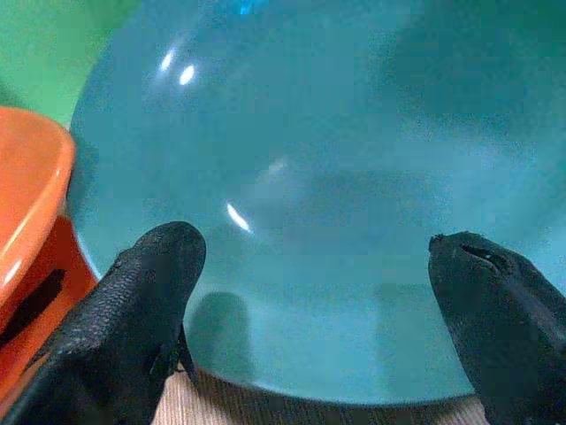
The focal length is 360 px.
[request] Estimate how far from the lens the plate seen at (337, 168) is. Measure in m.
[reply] 0.148 metres
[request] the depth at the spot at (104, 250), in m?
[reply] 0.124 metres
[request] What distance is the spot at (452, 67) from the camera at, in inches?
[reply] 5.8 inches
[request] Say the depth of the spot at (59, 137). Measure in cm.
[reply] 13.3 centimetres
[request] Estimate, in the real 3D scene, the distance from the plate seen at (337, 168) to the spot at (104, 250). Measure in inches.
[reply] 3.6 inches
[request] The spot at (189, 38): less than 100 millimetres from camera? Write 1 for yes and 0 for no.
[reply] 0
